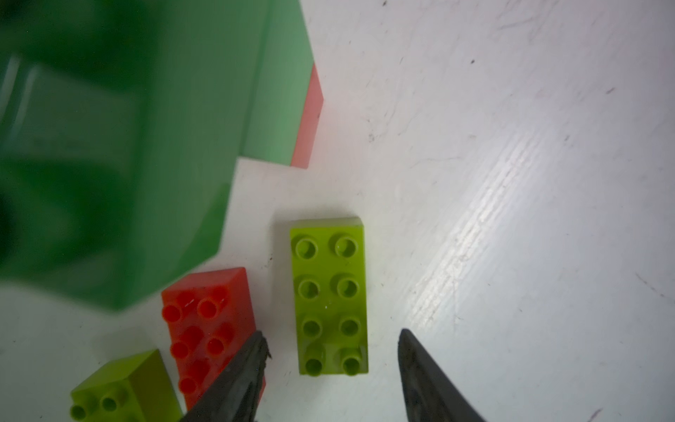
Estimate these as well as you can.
> Trimming the picture from its left side, which would disappear sooner: the red oblong brick @ column 208, row 321 or the lime oblong brick @ column 329, row 296?
The red oblong brick.
> Is the gripper's right side, from the camera's view, the side facing the red oblong brick @ column 208, row 321?
No.
